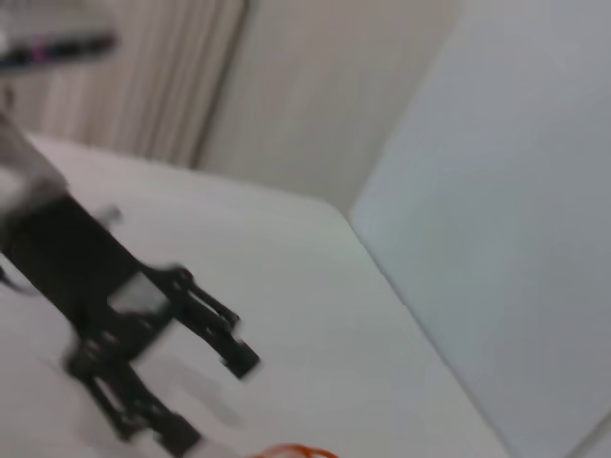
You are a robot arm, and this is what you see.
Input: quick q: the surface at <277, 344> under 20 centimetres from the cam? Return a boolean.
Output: false
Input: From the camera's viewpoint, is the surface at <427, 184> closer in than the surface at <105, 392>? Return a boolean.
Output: false
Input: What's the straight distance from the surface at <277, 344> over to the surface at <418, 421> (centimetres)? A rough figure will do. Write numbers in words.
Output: thirteen centimetres
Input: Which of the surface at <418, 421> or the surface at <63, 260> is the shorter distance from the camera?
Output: the surface at <63, 260>
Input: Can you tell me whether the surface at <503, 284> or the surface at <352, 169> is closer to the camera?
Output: the surface at <503, 284>
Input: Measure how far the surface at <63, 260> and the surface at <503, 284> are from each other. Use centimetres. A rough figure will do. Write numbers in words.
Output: thirty-nine centimetres
